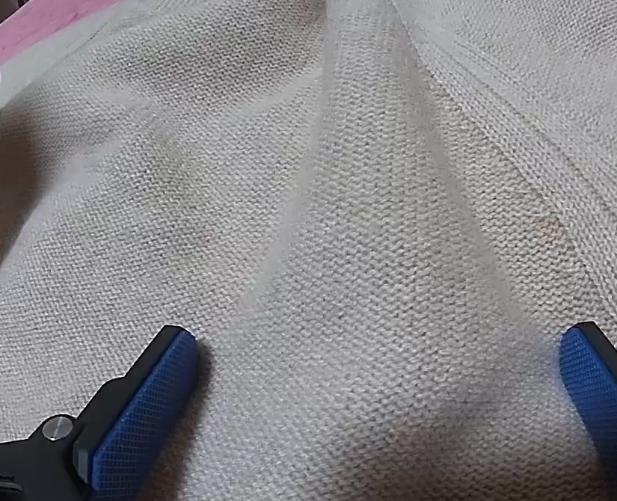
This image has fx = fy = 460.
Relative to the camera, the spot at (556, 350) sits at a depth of 3.7 inches.
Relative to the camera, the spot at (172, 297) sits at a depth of 5.0 inches.
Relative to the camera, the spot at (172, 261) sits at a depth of 5.2 inches.
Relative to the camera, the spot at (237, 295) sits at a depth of 4.8 inches.
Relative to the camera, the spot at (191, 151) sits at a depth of 5.9 inches.
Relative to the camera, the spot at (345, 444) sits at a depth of 3.2 inches.
